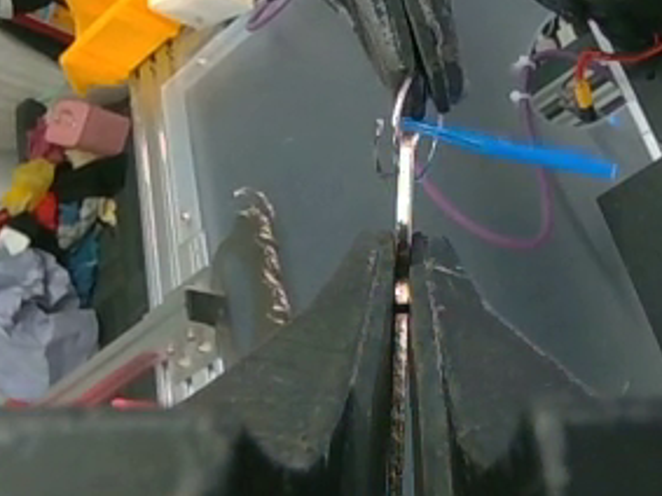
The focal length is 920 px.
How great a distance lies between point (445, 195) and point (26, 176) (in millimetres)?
2160

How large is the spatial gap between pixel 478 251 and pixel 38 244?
2.081 m

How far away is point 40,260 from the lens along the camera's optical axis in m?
2.458

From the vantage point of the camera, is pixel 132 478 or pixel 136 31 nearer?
pixel 132 478

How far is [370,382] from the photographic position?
0.095 metres

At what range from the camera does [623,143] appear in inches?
22.50

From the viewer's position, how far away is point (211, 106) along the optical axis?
91.3cm

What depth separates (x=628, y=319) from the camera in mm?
546

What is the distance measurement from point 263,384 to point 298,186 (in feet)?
2.320

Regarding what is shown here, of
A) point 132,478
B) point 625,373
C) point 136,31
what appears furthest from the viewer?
point 136,31

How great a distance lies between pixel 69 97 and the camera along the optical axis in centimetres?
277.9

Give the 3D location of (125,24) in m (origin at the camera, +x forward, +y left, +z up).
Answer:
(0.968, 0.215, 0.235)

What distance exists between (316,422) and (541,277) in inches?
21.19

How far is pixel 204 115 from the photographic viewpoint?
92.0cm

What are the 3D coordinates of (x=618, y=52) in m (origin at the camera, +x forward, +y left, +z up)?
(0.575, -0.187, 0.126)

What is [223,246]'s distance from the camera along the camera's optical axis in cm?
84.1

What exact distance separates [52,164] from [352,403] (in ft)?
8.803

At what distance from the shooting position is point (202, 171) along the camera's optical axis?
2.954 ft

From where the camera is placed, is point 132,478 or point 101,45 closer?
point 132,478

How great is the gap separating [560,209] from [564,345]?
3.48 inches

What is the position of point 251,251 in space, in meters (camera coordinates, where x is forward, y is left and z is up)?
(0.806, 0.067, -0.001)

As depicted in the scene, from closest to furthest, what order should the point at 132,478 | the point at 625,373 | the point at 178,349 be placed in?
the point at 132,478 → the point at 625,373 → the point at 178,349
